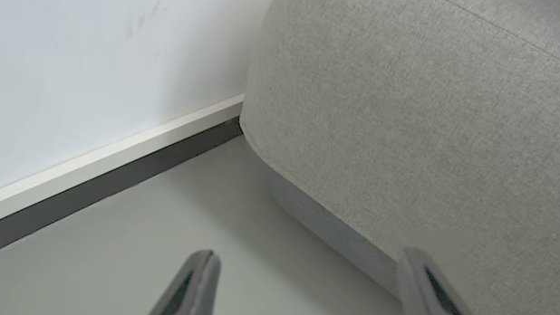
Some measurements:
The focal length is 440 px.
Input: Range to the spot at pixel (x=421, y=171)? Roughly is fine.
Output: about 0.38 m
Input: Does the camera see the spot at pixel (x=191, y=312) from a shorter distance than the spot at pixel (x=72, y=79)?
Output: yes
Input: how far is it the spot at pixel (x=168, y=212) to the spot at pixel (x=55, y=113)
Roughly is fine.
Output: about 0.18 m
